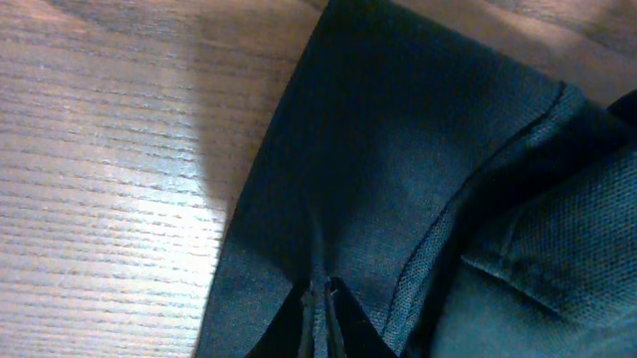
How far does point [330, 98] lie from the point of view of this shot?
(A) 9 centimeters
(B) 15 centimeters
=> (A) 9 centimeters
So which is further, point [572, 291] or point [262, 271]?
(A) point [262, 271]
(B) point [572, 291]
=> (A) point [262, 271]
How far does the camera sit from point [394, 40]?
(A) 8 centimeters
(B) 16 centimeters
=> (A) 8 centimeters
